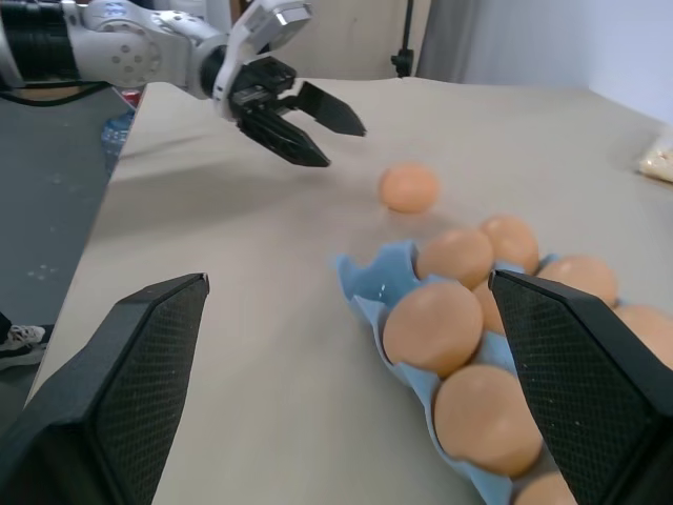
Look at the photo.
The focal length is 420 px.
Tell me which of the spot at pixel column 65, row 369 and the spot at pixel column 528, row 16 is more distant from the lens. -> The spot at pixel column 528, row 16.
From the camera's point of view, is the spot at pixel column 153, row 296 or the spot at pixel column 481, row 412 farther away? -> The spot at pixel column 481, row 412.
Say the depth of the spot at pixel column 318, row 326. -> 9.5 inches.
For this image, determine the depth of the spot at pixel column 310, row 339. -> 9.2 inches.
